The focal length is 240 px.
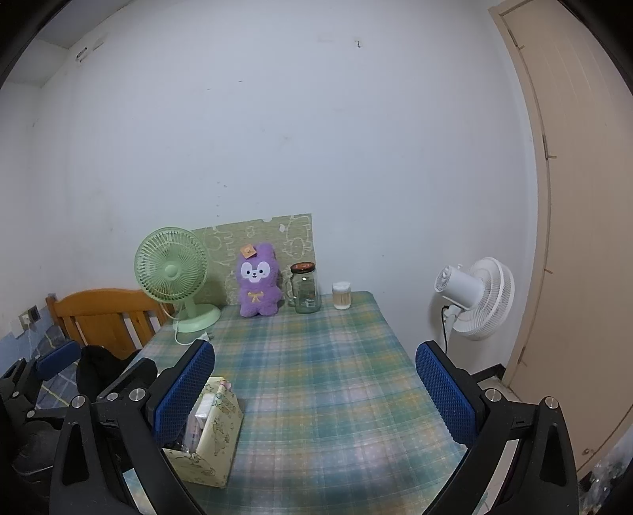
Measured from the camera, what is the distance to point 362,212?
2.501 ft

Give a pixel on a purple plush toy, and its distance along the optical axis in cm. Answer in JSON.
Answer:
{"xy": [258, 283], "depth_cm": 71.0}

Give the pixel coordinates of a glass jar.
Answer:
[305,287]

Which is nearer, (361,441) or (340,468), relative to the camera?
(340,468)

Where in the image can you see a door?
(586, 198)

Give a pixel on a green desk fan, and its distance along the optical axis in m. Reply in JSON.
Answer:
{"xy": [172, 277], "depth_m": 0.567}

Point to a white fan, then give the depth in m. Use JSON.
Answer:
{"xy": [475, 297], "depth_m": 0.656}

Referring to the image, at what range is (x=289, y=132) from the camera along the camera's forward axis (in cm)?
66.9

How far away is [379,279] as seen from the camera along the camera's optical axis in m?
0.837

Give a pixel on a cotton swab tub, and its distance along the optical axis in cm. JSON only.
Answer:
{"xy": [341, 295], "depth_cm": 71.1}

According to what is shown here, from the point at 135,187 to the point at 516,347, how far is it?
1910 mm

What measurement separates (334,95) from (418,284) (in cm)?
72.8

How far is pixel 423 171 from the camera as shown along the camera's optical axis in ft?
2.388

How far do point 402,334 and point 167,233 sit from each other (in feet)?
2.942

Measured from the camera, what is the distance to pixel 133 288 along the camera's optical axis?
0.780 metres

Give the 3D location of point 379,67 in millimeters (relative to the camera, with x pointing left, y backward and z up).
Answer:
(-225, -599, 709)

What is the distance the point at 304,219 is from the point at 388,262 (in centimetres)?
32.1

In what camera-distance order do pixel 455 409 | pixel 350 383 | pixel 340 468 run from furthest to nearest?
pixel 350 383 > pixel 340 468 > pixel 455 409

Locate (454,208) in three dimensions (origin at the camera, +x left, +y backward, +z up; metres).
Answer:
(-0.517, -0.773, 0.237)

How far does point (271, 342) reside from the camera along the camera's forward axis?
0.595m

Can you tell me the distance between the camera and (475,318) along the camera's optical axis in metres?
0.639

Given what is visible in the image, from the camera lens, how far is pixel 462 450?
23.6 centimetres

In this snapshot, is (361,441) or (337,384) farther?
(337,384)
